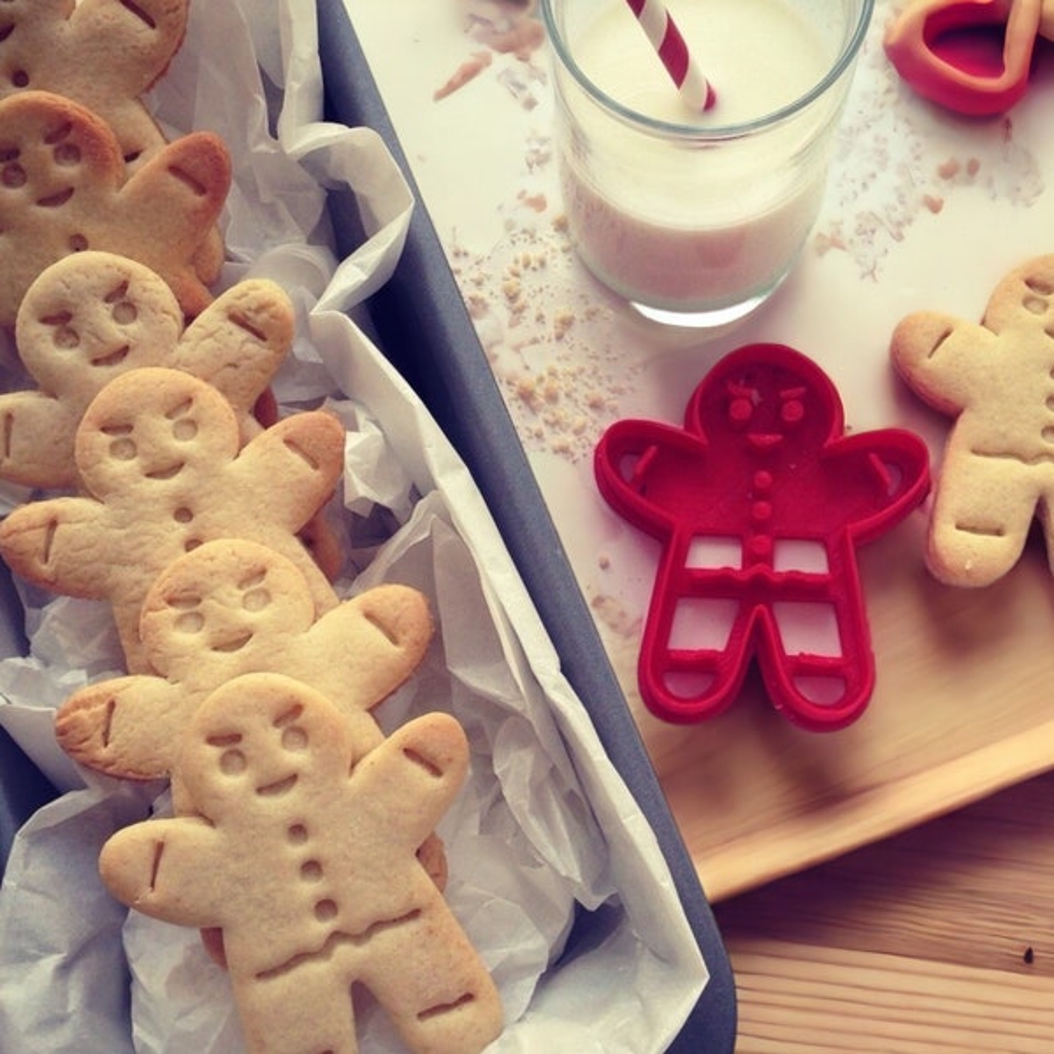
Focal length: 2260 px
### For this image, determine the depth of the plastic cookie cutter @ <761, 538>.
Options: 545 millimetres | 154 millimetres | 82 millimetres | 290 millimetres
545 millimetres

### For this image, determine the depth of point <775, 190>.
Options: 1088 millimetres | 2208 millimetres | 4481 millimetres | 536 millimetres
536 millimetres

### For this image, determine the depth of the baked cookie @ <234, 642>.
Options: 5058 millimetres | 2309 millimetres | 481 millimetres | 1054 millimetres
481 millimetres

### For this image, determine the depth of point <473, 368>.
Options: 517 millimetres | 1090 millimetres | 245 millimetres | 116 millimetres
517 millimetres

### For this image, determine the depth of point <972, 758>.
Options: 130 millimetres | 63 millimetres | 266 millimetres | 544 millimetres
544 millimetres

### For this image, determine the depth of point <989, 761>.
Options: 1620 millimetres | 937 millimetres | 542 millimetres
542 millimetres

